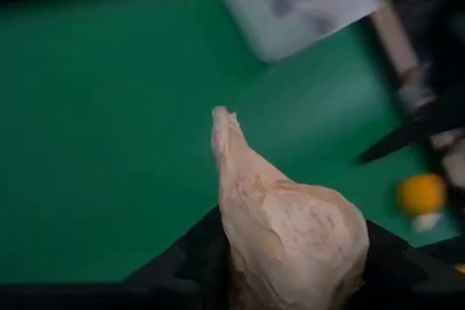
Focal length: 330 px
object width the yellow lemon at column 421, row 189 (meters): 0.07
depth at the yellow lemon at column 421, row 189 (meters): 0.51
